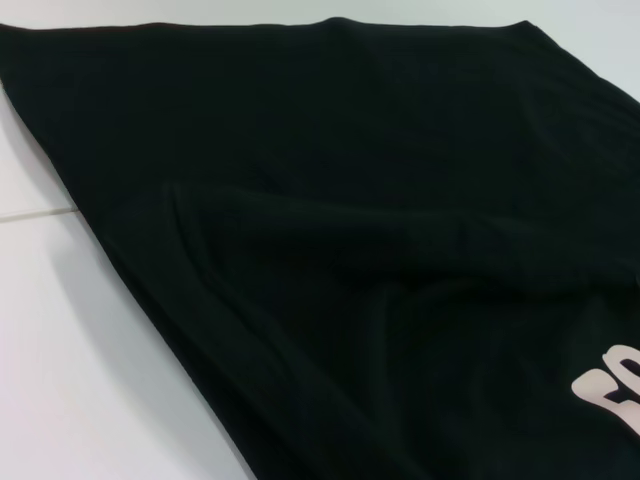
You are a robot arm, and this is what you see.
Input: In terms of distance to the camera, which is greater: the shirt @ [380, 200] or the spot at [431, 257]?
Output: shirt @ [380, 200]
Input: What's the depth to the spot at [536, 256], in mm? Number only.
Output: 329
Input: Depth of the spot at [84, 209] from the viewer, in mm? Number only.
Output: 296
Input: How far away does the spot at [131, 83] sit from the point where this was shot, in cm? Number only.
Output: 38.6
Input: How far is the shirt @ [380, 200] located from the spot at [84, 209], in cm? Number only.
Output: 16.5
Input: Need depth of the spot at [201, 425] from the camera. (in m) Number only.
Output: 0.226
